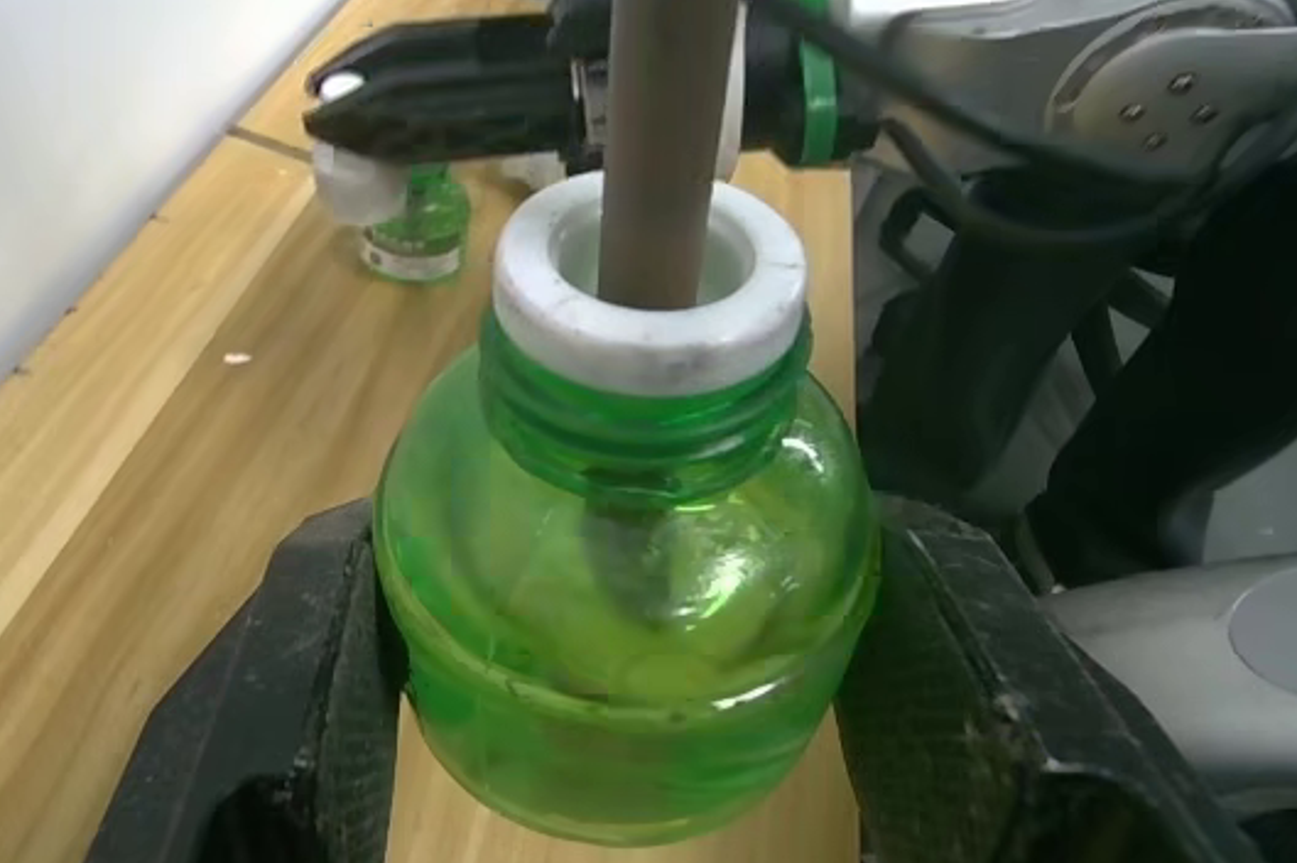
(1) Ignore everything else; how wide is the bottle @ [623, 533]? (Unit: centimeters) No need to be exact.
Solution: Approximately 4 cm.
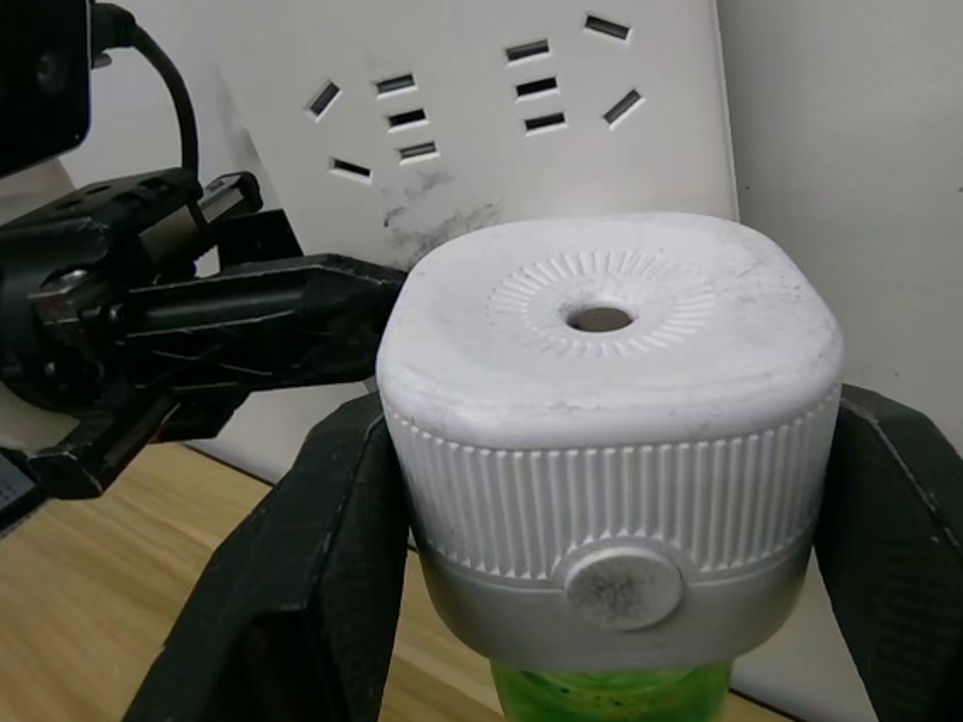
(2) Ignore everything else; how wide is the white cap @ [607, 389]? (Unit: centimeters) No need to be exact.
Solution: Approximately 5 cm.
